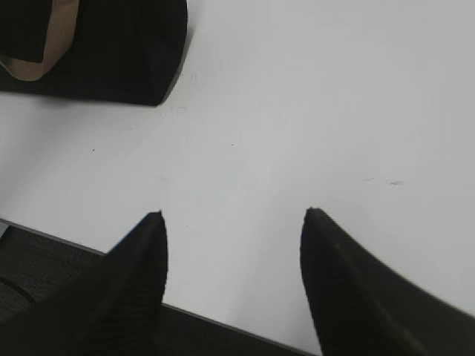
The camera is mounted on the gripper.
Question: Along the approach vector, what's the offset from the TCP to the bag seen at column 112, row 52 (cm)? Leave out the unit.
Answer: 30.7

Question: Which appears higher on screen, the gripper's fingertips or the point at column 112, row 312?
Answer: the gripper's fingertips

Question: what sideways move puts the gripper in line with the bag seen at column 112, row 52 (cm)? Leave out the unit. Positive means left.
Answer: +12.5

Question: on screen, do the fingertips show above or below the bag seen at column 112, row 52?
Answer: below

